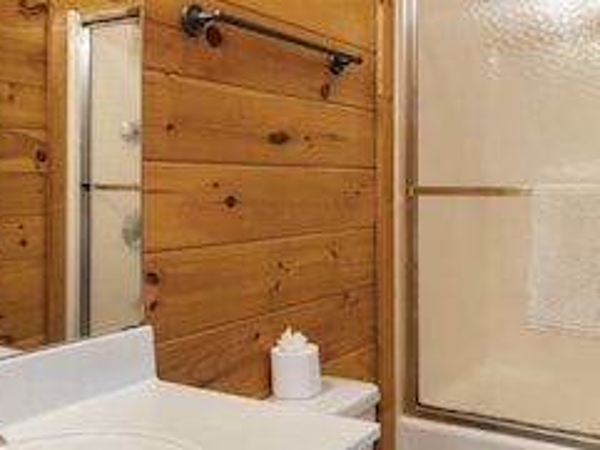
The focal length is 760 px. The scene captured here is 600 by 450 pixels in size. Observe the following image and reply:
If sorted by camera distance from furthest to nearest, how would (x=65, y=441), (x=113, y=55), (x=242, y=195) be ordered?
(x=242, y=195) → (x=113, y=55) → (x=65, y=441)

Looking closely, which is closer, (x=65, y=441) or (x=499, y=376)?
(x=65, y=441)

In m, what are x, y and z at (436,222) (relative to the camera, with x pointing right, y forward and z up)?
(0.40, 2.22, 0.01)

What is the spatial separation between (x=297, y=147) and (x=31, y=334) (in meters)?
0.81

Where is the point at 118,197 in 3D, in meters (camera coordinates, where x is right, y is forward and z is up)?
(-0.32, 1.32, 0.05)

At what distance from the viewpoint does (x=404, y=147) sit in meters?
2.23

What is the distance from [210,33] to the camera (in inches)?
58.6

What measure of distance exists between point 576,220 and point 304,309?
74 cm

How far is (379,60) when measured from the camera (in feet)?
7.00

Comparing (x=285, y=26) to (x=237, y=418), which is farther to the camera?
(x=285, y=26)

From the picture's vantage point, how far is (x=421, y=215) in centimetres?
223

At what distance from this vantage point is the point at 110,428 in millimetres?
1127

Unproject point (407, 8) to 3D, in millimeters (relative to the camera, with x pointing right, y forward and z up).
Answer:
(312, 2203, 639)

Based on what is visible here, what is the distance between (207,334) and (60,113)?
1.79ft

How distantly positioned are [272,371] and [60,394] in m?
0.59

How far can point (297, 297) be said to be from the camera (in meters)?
1.79

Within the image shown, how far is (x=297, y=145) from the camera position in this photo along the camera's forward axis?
5.80 feet

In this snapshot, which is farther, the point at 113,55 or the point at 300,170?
the point at 300,170

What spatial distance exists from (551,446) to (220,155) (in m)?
1.23

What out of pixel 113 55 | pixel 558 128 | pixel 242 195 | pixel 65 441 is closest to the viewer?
pixel 65 441

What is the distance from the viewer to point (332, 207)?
1924 millimetres

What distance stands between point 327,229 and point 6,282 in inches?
36.4

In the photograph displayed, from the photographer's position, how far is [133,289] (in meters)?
1.35
